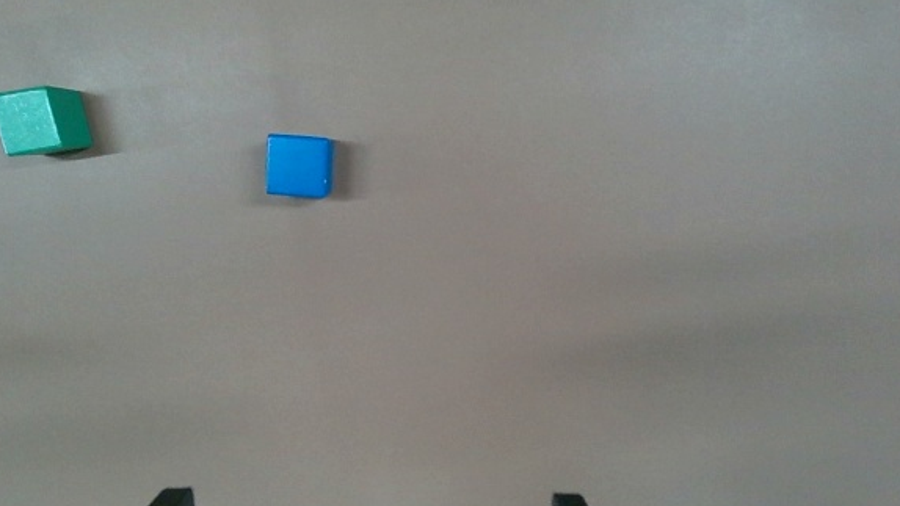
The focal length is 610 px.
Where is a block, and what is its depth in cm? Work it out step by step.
Position in the image: (41, 119)
Opposite edges: (35, 86), (46, 153)
Size in the image = sqrt((46 - 35)^2 + (153 - 86)^2) = 68 px
Actual size: about 5.2 cm
Depth = focal length * actual size / size in the image = 610 * 5.2 / 68 = 46.6 cm
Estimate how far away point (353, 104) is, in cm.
53.6
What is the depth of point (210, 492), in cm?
61.3
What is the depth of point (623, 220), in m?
0.556
